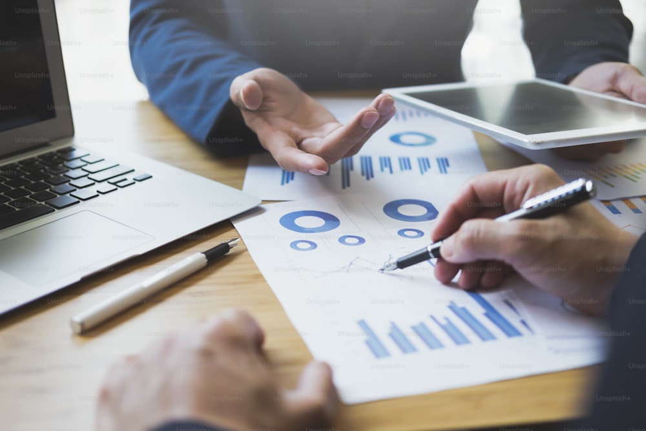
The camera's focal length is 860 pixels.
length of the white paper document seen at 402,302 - 26.2cm
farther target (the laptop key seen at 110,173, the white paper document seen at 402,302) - The laptop key
